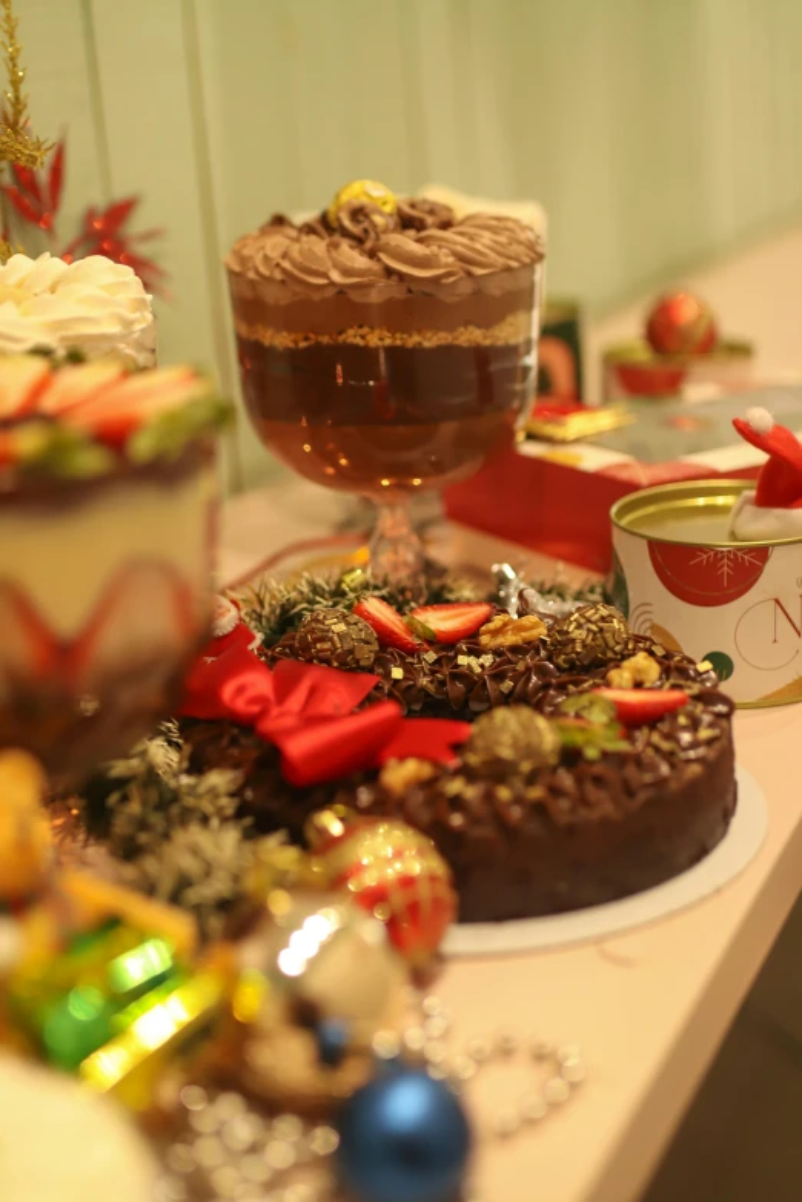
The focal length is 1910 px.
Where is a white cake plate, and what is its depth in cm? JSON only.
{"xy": [630, 906], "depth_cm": 82.8}
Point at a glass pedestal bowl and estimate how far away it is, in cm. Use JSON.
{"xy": [384, 370], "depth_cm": 107.2}
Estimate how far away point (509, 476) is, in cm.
127.7
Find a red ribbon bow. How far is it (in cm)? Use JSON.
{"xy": [314, 716], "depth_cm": 86.6}
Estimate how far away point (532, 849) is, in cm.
80.8
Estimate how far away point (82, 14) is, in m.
1.333
